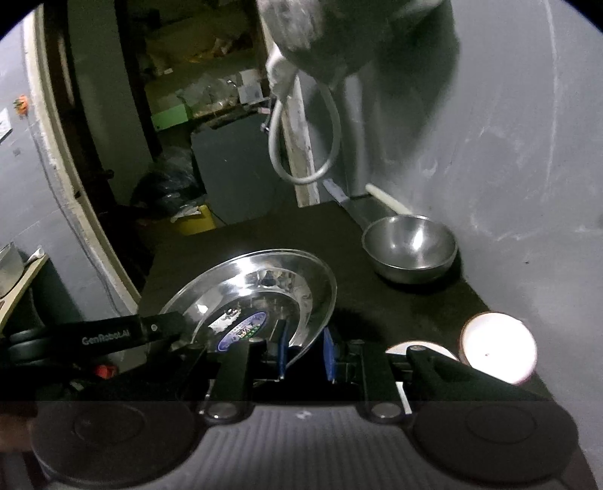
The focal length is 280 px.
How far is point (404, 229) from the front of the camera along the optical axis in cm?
37.5

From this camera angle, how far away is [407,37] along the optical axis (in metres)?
0.269

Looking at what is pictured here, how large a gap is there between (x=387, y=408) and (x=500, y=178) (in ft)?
0.886

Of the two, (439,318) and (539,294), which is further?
(439,318)

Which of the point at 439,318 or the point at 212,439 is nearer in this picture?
the point at 212,439

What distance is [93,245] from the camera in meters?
0.738

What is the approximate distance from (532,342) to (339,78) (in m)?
0.447

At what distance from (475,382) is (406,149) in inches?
16.41

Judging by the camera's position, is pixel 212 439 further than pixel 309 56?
No

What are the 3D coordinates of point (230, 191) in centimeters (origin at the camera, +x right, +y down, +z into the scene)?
(-31.4, -27.7, 110.8)

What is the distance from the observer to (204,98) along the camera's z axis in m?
1.487

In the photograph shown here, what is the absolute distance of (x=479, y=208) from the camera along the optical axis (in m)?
0.271

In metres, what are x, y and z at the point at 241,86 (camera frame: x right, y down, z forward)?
(-0.404, -1.077, 1.484)

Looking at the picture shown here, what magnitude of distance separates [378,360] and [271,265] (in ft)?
0.523

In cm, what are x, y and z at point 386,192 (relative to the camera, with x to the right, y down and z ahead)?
(16.0, -13.1, 52.8)

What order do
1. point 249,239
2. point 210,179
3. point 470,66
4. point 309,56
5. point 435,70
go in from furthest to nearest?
point 210,179 > point 249,239 > point 309,56 > point 435,70 > point 470,66

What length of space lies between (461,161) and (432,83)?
106 millimetres

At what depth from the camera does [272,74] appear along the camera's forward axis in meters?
0.444

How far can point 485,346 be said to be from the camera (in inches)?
9.11

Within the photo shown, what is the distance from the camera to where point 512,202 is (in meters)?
0.216

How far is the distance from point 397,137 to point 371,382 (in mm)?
440

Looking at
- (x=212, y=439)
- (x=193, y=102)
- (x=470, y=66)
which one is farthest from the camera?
(x=193, y=102)

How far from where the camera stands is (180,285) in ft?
1.376
